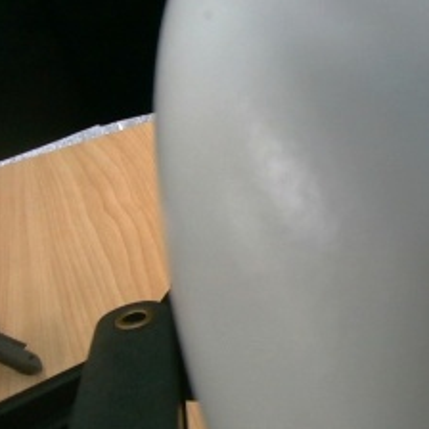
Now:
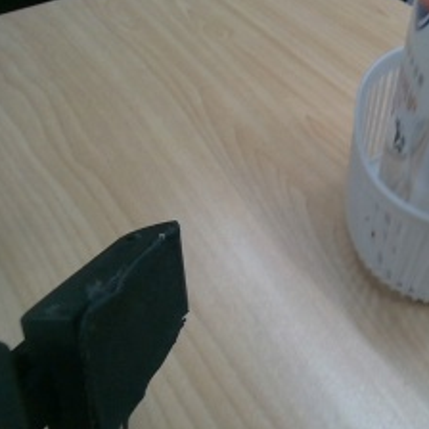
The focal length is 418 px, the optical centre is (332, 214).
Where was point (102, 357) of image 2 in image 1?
on the gripper
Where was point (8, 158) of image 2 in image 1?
[98, 294]
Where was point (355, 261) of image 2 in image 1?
out of view
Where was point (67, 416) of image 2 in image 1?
on the gripper
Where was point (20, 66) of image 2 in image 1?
[116, 191]
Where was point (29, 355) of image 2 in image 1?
on the gripper
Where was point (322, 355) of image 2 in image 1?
out of view
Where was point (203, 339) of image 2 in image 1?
out of view
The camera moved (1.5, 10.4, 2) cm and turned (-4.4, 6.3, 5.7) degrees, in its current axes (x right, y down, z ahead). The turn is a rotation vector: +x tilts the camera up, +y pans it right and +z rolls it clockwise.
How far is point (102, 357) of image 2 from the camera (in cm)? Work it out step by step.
Match in image 1: it moves with the camera, so can't triangulate
Depth by eye ≈ 6.2 cm
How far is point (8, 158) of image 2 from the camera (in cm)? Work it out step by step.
Match in image 1: (98, 294)
Lens distortion: small
Corrected for the turn = (98, 294) rotated by (4.4, -6.3, -5.7) degrees = (46, 292)
Disparity in y = 292 − 158 = 134 px
Pixels from centre = 292 − 214 = 78 px
Depth = (focal length × move down − pixels from centre × move ahead) ÷ disparity = (418 × 10.4 − 78 × 2) ÷ 134 = (4347.2 − 156) ÷ 134 = 4191.2 ÷ 134 = 31.3 cm
